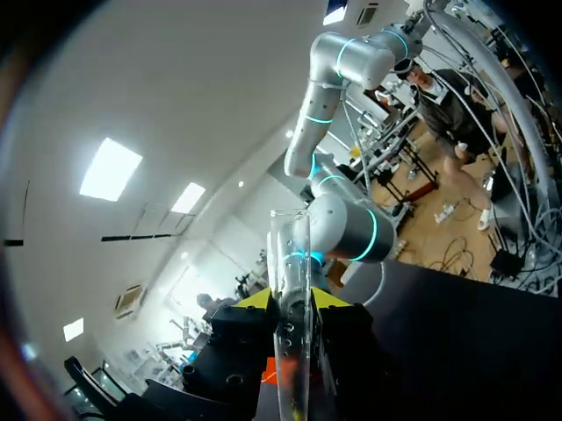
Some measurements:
Give the depth of the surface at (180,267) relative to the camera. Measure in m.
The surface at (180,267) sits about 4.41 m away.
Give the depth of the surface at (354,235) relative to the camera. Measure in m.
The surface at (354,235) sits about 0.28 m away.
Give the depth of the surface at (378,161) relative to the camera. Measure in m.
The surface at (378,161) sits about 1.97 m away.
Give the depth of the surface at (264,246) relative to the camera. Measure in m.
The surface at (264,246) sits about 5.16 m away.
Give the depth of the surface at (176,262) relative to the camera. Measure in m.
The surface at (176,262) sits about 3.97 m away.
